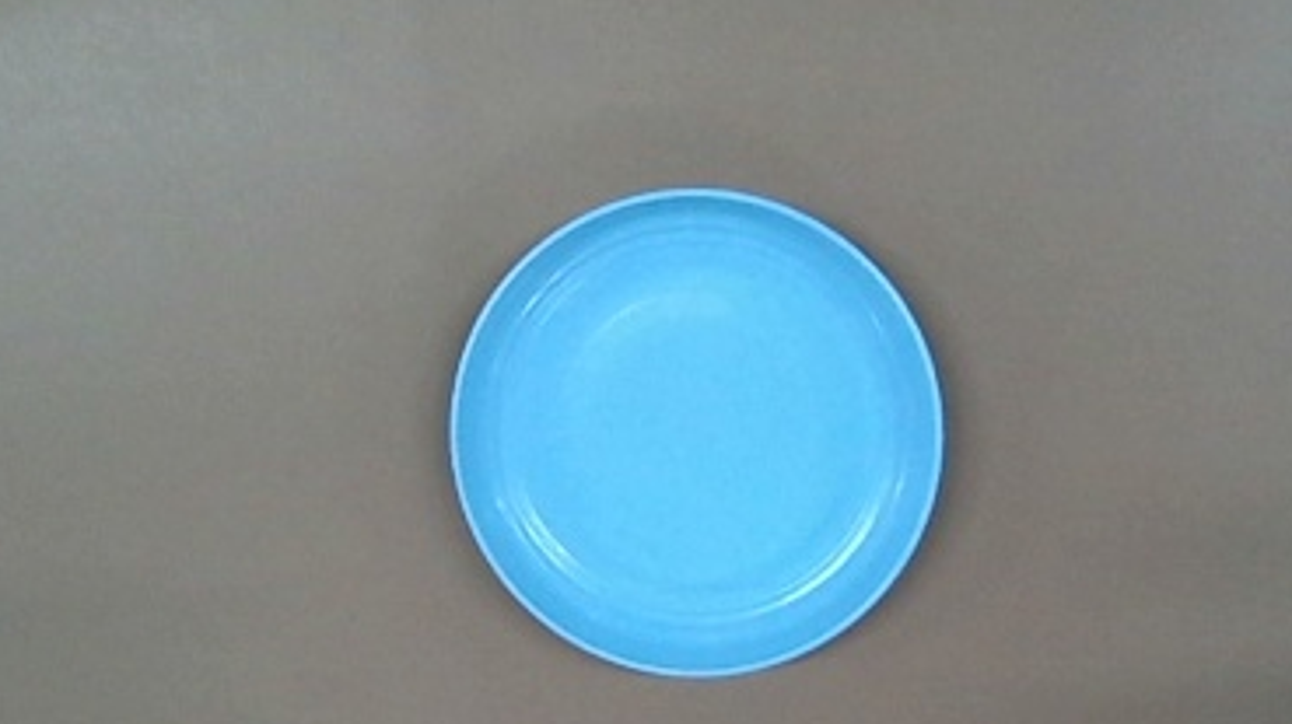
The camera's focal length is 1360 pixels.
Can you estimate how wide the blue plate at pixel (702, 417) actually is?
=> Approximately 201 mm.
